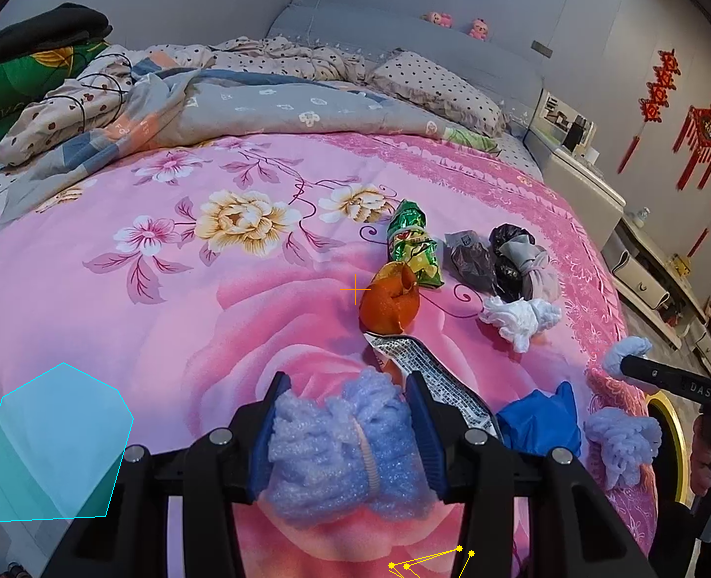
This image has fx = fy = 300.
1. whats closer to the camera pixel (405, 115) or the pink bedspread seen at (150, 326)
pink bedspread seen at (150, 326)
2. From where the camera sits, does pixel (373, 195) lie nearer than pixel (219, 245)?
no
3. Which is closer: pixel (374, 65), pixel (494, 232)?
pixel (494, 232)
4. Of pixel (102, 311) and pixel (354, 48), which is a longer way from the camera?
pixel (354, 48)
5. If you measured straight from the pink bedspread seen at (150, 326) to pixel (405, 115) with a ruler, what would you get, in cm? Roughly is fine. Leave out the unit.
74
